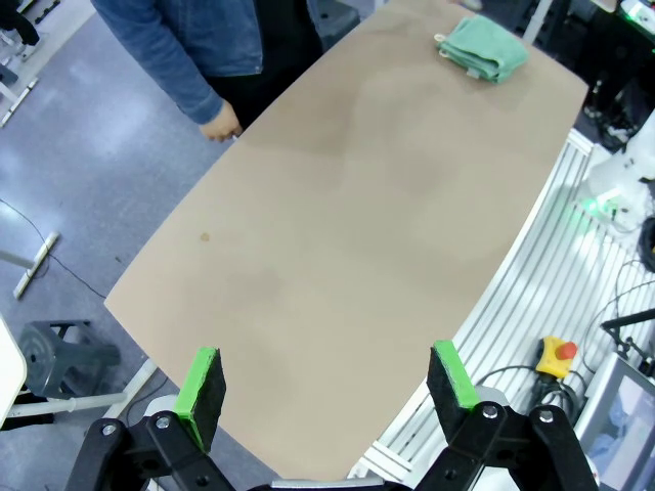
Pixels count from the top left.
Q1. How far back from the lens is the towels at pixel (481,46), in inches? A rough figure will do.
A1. 31

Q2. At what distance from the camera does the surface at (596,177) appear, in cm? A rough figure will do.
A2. 80

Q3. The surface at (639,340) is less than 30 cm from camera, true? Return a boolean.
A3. False

